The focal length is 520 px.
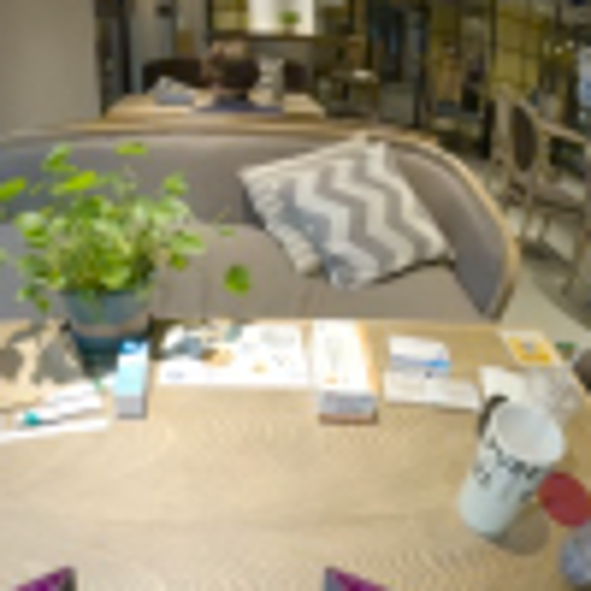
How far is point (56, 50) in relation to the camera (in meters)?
2.499

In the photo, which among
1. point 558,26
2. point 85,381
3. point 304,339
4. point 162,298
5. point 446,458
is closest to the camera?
point 446,458

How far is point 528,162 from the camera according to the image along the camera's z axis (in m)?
2.858

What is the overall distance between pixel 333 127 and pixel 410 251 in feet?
1.798

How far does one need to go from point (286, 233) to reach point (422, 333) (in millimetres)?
746

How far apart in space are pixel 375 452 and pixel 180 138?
128.6 centimetres

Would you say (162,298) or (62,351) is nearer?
(62,351)

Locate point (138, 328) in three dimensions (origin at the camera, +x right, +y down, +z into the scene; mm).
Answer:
(-227, 44, 729)

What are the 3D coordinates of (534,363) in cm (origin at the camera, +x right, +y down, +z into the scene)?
(42.2, 10.0, 82.8)

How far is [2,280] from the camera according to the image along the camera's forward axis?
1.223 m

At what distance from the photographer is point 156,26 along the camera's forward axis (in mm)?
4474

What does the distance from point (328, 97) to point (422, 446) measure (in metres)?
5.153

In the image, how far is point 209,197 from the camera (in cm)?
164.5

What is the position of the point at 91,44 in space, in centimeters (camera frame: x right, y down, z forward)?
(-130.5, -181.5, 309.3)

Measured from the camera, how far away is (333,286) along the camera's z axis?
142.0cm

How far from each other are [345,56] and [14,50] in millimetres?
4121

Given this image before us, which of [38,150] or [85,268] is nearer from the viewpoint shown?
[85,268]

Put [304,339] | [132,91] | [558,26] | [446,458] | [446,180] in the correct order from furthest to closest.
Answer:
[558,26] → [132,91] → [446,180] → [304,339] → [446,458]

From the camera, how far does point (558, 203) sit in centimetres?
288.6

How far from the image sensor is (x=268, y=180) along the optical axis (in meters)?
1.560

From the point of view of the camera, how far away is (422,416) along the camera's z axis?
2.236 feet

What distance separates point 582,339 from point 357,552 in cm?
232.9

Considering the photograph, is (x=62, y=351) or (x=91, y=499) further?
(x=62, y=351)
